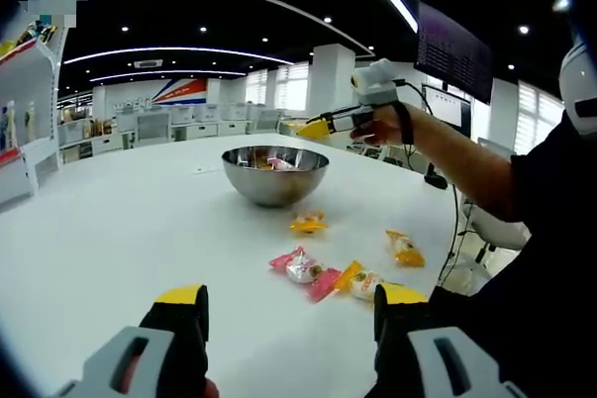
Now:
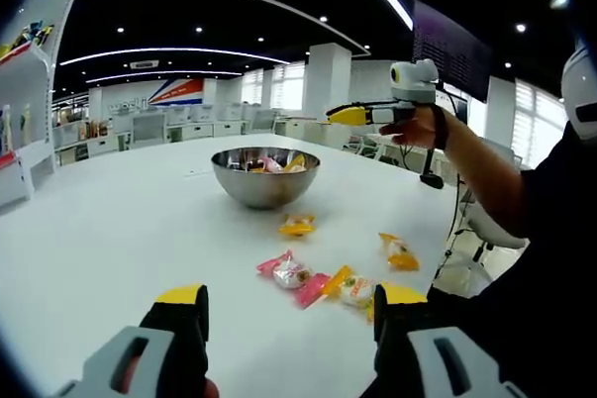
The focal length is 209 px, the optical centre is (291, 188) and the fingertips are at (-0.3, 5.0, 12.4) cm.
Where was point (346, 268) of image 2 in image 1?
[356, 264]
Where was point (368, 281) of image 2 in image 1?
[378, 276]
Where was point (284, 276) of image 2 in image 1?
[297, 271]
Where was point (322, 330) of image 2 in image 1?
[332, 324]
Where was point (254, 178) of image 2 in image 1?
[265, 176]
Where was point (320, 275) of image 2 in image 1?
[331, 270]
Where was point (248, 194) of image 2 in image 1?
[258, 192]
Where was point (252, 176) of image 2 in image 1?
[263, 174]
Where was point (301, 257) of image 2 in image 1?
[312, 252]
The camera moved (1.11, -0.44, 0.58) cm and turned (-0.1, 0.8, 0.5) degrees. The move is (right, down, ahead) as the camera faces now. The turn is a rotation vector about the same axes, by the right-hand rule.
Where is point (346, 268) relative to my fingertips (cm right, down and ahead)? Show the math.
In image 1: (356, 264)
Lens distortion: small
With the camera's turn undone = (356, 264) rotated by (0.1, -0.8, -0.5) degrees = (353, 263)
Parallax in x = 353 - 346 = 7 px, too small to triangulate
Depth by eye: about 22.4 cm
Right of the camera: about 6.3 cm
Down from the camera: about 9.3 cm
From the fingertips = (right, down, depth) - fingertips = (6.3, 9.3, 22.4) - (-0.3, 5.0, 12.4) = (6.6, 4.3, 10.0) cm
Between the fingers? no
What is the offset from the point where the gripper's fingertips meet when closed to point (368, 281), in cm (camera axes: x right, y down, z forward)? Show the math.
In image 1: (378, 276)
Lens distortion: too large to triangulate
Depth by eye: about 19.9 cm
Right of the camera: about 8.3 cm
Down from the camera: about 10.1 cm
From the fingertips = (right, down, depth) - fingertips = (8.3, 10.1, 19.9) - (-0.3, 5.0, 12.4) = (8.6, 5.1, 7.5) cm
Between the fingers? no
